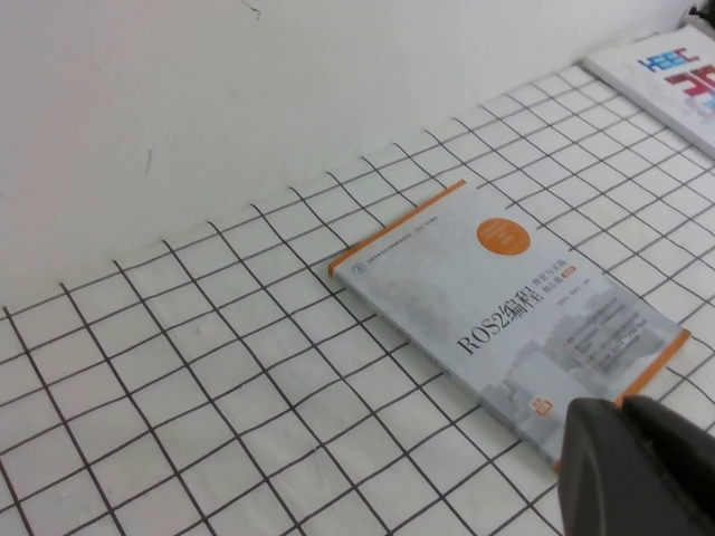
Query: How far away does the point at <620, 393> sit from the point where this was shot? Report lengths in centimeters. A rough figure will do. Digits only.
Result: 55
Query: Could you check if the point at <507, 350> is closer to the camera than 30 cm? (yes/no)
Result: No
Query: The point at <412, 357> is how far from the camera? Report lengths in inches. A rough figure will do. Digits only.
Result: 23
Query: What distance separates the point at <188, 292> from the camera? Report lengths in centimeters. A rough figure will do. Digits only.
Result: 61
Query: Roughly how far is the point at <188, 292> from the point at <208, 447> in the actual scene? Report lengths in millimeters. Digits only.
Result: 159
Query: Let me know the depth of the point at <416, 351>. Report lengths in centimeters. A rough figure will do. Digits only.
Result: 58
